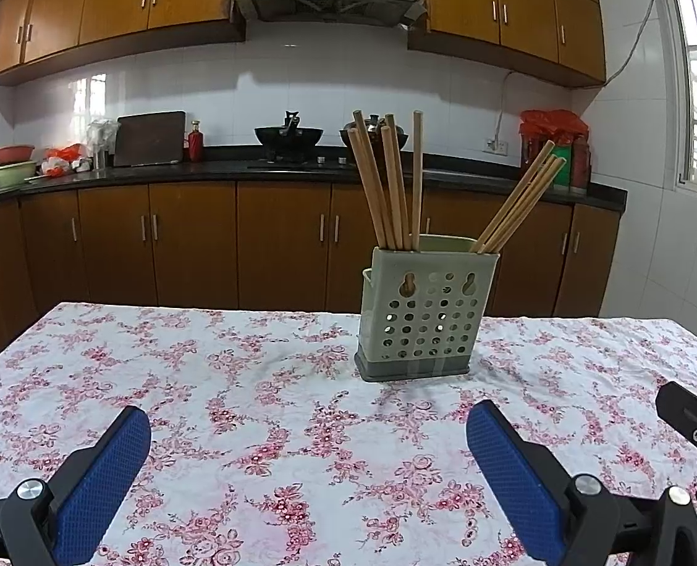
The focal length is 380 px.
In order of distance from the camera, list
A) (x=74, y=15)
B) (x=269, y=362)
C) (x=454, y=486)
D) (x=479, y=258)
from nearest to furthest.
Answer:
(x=454, y=486)
(x=479, y=258)
(x=269, y=362)
(x=74, y=15)

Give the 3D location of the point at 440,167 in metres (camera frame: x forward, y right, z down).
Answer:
(2.065, 0.530, -0.655)

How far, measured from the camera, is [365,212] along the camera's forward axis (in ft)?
5.06

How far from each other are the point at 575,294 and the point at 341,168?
4.493 feet

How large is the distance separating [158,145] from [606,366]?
6.960ft

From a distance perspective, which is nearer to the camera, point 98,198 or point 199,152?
point 98,198

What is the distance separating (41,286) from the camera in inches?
57.67

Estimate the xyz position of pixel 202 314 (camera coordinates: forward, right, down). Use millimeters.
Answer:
(509, -204, 44)

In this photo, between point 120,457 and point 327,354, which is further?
point 327,354

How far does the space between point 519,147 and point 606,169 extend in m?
0.56

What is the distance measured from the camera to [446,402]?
367 mm

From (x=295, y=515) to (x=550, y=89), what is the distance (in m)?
2.60

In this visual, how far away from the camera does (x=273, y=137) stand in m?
1.58

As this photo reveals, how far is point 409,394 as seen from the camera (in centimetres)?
37.6

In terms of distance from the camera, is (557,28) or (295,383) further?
(557,28)

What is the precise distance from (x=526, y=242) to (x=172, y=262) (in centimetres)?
159.9

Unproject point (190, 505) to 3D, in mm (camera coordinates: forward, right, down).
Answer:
(217, -108, 156)

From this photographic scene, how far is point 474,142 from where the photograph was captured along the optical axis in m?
2.04

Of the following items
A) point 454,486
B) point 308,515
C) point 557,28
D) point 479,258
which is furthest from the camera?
point 557,28

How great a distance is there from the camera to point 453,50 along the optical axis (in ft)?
5.77

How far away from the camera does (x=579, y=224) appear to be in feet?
5.41

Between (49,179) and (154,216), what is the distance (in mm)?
782

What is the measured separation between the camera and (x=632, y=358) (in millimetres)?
470
